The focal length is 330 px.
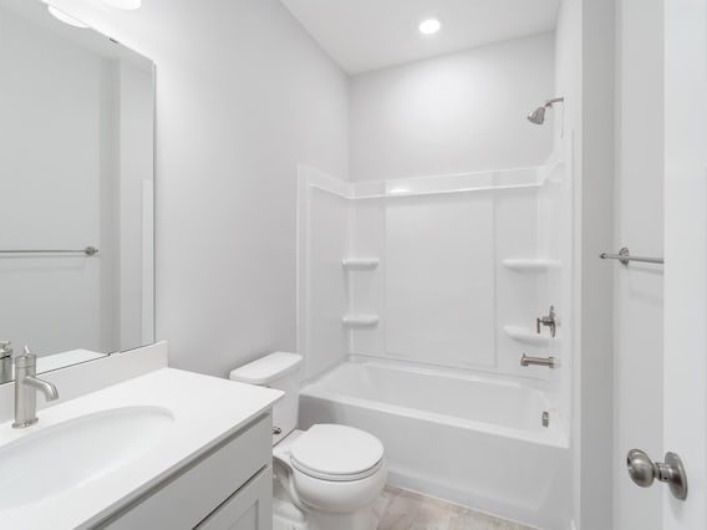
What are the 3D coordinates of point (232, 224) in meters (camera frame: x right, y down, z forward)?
(-0.58, -0.19, 1.61)

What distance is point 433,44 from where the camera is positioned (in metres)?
2.31

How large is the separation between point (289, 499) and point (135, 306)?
106 cm

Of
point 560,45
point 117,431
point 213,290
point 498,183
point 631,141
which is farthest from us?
point 498,183

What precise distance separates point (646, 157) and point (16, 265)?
183 centimetres

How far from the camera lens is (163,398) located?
1.01 metres

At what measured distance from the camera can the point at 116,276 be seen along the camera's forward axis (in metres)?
1.15

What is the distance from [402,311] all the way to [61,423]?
6.71 ft

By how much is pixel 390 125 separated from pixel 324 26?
0.81 m

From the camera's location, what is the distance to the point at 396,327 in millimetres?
2576

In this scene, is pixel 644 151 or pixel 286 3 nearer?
pixel 644 151

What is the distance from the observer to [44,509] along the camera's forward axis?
57 centimetres

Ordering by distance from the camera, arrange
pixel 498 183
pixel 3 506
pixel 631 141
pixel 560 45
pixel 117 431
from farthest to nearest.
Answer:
pixel 498 183
pixel 560 45
pixel 631 141
pixel 117 431
pixel 3 506

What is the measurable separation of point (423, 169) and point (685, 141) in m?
2.15

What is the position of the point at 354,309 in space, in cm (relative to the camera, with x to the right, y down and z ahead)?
(1, 36, 272)

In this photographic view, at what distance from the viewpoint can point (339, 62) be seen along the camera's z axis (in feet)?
8.43

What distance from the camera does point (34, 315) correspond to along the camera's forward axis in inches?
37.8

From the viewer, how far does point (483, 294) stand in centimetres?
231

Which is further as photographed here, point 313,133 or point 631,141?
point 313,133

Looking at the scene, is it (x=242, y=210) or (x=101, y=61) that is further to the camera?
(x=242, y=210)

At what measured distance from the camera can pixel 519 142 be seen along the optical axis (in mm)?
2257

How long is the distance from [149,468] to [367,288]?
82.0 inches

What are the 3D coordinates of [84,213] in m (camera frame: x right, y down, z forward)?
(-0.84, -0.16, 1.06)
